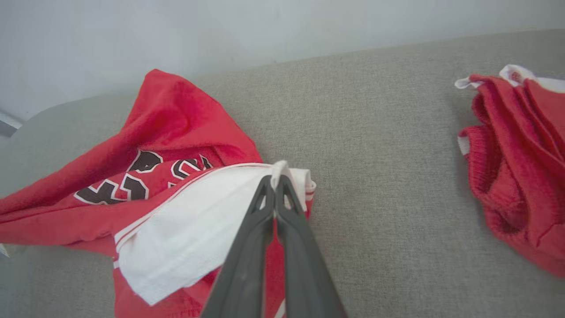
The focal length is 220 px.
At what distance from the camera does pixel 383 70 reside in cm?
24.3

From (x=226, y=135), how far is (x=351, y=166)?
0.111 m

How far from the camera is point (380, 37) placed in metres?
0.383

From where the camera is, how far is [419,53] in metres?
0.250

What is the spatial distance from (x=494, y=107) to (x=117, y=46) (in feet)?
2.024

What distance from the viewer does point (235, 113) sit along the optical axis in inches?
10.14

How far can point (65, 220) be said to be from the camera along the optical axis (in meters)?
0.179

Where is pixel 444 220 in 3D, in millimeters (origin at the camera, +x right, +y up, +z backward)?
(117, -45, -152)

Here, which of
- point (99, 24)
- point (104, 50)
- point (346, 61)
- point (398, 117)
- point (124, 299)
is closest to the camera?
point (124, 299)

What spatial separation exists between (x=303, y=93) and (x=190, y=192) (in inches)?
6.59

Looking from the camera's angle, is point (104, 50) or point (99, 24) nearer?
point (99, 24)

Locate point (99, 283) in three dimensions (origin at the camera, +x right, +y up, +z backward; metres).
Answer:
(-0.166, -0.115, -0.190)

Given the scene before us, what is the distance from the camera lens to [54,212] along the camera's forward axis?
186mm

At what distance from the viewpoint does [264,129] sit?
231 millimetres

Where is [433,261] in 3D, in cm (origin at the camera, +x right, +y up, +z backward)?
(10.2, -7.0, -14.2)

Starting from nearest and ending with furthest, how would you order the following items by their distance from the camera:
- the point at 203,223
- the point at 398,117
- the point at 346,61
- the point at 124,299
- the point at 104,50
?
the point at 203,223, the point at 124,299, the point at 398,117, the point at 346,61, the point at 104,50

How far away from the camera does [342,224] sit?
0.543ft

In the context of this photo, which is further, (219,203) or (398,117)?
(398,117)

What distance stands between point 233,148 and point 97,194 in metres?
0.136

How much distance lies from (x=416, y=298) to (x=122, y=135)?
27.2 centimetres

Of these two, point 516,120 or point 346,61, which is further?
point 346,61

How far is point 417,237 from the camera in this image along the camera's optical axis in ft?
0.492

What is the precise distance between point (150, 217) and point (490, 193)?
21.4 cm
